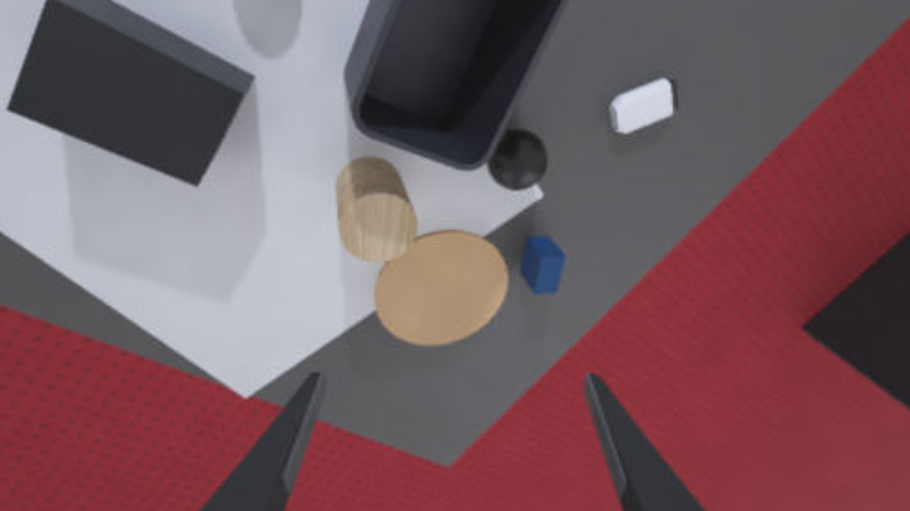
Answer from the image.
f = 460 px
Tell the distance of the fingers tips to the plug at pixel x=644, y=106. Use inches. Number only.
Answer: 9.3
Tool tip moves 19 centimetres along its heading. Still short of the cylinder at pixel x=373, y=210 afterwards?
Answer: no
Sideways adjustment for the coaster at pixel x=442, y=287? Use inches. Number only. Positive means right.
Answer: -0.4
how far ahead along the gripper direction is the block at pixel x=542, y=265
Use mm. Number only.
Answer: 161
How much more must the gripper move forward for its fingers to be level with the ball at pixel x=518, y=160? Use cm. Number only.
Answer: 14.1
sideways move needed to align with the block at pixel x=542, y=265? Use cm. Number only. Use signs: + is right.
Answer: 6.1
